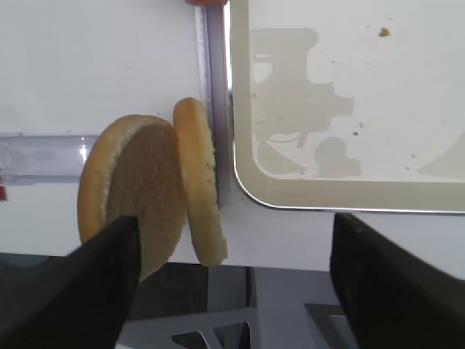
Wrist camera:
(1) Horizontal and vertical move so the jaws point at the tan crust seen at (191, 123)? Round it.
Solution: Correction is 1 inch to the left and 1 inch up.
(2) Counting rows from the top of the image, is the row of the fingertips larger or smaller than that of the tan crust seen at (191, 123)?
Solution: The row number is larger for the fingertips.
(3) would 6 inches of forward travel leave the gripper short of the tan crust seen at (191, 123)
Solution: No.
